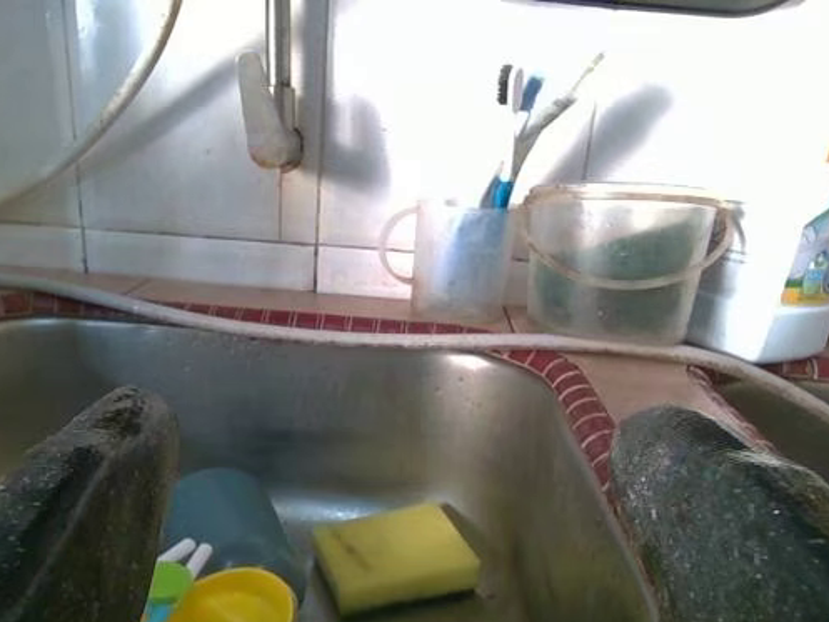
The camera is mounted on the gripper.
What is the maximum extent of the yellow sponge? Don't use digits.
Four inches
